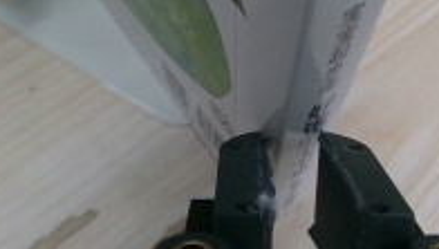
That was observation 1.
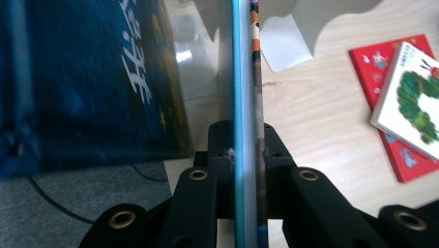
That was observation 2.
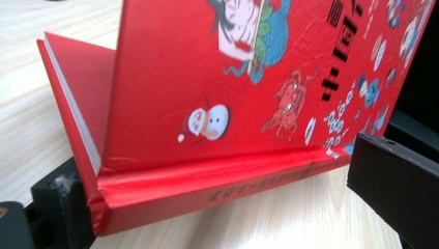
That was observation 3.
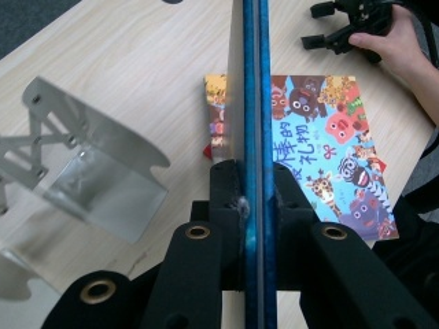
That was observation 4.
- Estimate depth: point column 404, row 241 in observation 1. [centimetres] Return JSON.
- {"estimate_cm": 7.4}
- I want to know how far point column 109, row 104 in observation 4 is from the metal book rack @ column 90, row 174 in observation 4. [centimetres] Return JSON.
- {"estimate_cm": 10.8}
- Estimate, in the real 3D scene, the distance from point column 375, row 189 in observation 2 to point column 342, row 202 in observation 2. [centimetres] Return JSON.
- {"estimate_cm": 39.2}
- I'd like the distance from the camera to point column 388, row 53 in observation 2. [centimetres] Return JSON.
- {"estimate_cm": 41.2}
